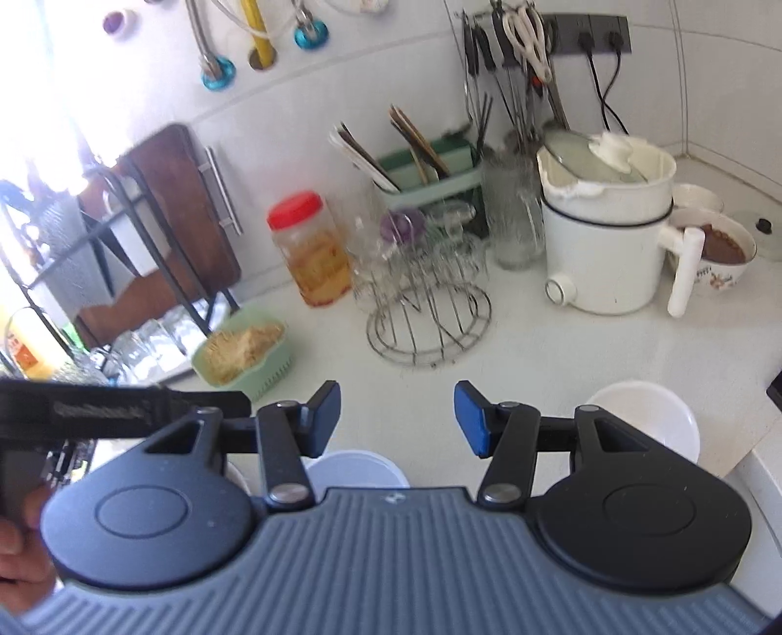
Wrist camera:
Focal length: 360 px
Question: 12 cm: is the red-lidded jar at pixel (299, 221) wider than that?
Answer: no

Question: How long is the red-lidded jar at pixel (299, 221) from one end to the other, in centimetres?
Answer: 18.1 cm

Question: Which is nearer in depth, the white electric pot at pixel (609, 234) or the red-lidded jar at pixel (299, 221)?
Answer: the white electric pot

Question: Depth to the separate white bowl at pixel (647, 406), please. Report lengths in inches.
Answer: 10.3 in

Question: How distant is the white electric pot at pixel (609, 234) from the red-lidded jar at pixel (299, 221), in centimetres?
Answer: 41.2 cm

